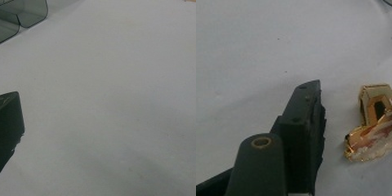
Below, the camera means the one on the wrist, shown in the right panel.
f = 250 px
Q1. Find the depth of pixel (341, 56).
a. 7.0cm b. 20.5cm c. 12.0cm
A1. c. 12.0cm

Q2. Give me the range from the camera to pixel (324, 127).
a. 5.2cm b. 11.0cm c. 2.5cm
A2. b. 11.0cm

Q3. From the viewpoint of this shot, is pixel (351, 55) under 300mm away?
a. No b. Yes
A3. b. Yes

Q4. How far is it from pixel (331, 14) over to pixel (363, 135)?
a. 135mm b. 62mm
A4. b. 62mm

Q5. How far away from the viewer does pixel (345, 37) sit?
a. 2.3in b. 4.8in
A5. b. 4.8in

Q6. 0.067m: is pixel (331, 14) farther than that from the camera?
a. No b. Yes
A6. b. Yes

